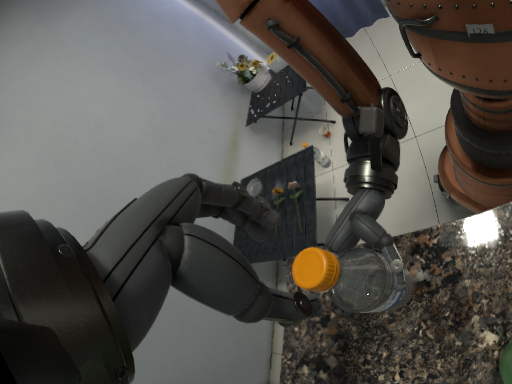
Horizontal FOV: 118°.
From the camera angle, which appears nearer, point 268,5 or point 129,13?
point 268,5

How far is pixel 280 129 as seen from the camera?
2.199 m

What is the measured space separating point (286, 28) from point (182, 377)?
137.0 cm

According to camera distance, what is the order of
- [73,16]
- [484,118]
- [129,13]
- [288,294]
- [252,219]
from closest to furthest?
[288,294] < [252,219] < [484,118] < [73,16] < [129,13]

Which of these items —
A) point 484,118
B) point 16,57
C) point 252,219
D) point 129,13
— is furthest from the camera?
point 129,13

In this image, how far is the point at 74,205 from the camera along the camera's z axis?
88.1cm

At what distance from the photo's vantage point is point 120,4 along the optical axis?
4.199 feet

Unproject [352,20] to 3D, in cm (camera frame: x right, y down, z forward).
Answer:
(93.4, -166.0, 187.6)

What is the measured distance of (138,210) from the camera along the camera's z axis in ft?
0.256

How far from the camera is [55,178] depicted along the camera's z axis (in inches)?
33.07

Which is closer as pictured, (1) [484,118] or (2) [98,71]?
(1) [484,118]

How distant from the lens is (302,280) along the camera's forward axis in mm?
164

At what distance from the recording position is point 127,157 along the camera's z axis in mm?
1129

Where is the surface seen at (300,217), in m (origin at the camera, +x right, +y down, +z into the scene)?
(0.203, 0.116, 1.117)

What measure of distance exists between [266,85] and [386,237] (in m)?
1.833

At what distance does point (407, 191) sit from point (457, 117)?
0.710 m

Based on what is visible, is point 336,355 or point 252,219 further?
point 336,355

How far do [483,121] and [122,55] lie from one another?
1764 mm

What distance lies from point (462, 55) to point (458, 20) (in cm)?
7.3

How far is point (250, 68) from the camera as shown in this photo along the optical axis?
5.537 ft

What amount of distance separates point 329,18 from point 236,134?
1.520 metres

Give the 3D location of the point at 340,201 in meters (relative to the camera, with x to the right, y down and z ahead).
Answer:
(0.525, 0.059, 1.482)

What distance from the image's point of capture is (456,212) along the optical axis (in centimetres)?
91.8
